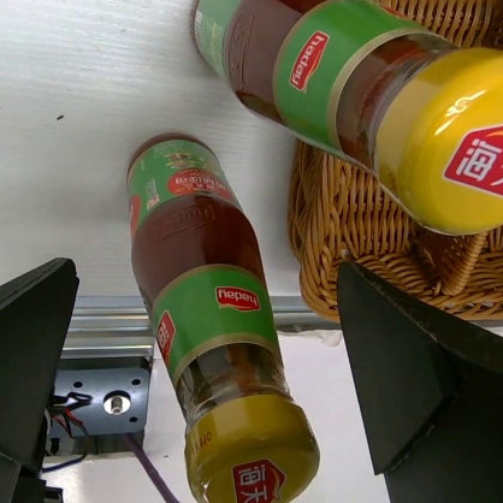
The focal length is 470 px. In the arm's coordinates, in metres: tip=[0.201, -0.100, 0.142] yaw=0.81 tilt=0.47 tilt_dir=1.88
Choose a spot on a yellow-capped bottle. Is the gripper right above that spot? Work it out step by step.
Yellow-capped bottle: pixel (252, 448)
Spot straight below the gripper: (197, 253)
Error right in the picture ≈ 0.000 m
Error up in the picture ≈ -0.013 m
Picture right, in the arm's axes = (cos(yaw), sin(yaw)) = (cos(0.81), sin(0.81)) = (0.689, 0.724)
Picture up, in the arm's axes = (-sin(yaw), cos(yaw)) = (-0.724, 0.689)
Move = error right × picture right + error up × picture up = 0.000 × (0.689, 0.724) + (-0.013) × (-0.724, 0.689) = (0.009, -0.009) m
Target = tip + move = (0.201, -0.100) + (0.009, -0.009) = (0.210, -0.109) m
Length of the move = √(0.009² + (-0.009)²) = 0.013 m
Lined up (within 0.02 m)? 0.013 < 0.02, so yes
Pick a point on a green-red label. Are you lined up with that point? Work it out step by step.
Green-red label: pixel (214, 307)
Spot straight below the gripper: (197, 253)
Error right in the picture ≈ 0.001 m
Error up in the picture ≈ -0.006 m
Picture right, in the arm's axes = (cos(yaw), sin(yaw)) = (cos(0.81), sin(0.81)) = (0.689, 0.724)
Picture up, in the arm's axes = (-sin(yaw), cos(yaw)) = (-0.724, 0.689)
Move = error right × picture right + error up × picture up = 0.001 × (0.689, 0.724) + (-0.006) × (-0.724, 0.689) = (0.005, -0.003) m
Target = tip + move = (0.201, -0.100) + (0.005, -0.003) = (0.206, -0.103) m
Length of the move = √(0.005² + (-0.003)²) = 0.006 m
Lined up (within 0.02 m)? 0.006 < 0.02, so yes
